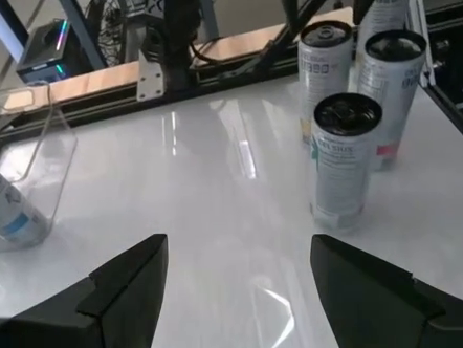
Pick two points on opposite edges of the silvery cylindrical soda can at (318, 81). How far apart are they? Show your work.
True size ≈ 5.3 cm
Opposite edges: (300, 81), (348, 81)
Size in pixels = 348 − 300 = 48 px
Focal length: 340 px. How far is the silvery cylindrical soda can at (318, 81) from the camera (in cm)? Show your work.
Depth = focal length × true size ÷ size in pixels = 340 × 5.3 ÷ 48 = 37.5 cm
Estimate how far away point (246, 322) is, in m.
0.352
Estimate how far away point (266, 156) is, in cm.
48.9
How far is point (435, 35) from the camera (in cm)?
57.0
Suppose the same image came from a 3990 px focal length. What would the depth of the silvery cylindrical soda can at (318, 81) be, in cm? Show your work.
Depth = focal length × true size ÷ size in pixels = 3990 × 5.3 ÷ 48 = 440.6 cm
